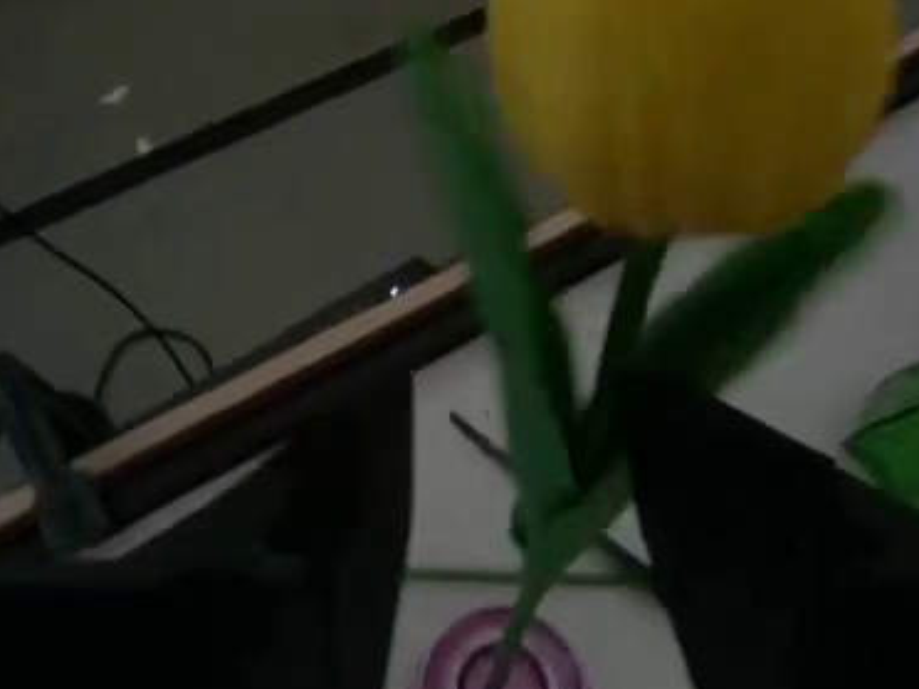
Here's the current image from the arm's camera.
<question>Would the yellow tulip located at <692, 11> get closer to the centre if the camera's view shifted right?</question>
<answer>yes</answer>
<question>With two side-by-side cameras at this spot, which would have the bigger pixel offset between views: the yellow tulip located at <692, 11> or the green leaf located at <715, 327>?</question>
<answer>the yellow tulip</answer>
<question>Would the green leaf located at <715, 327> need a longer hook than the yellow tulip located at <692, 11> to pull it in to the camera?</question>
<answer>yes</answer>
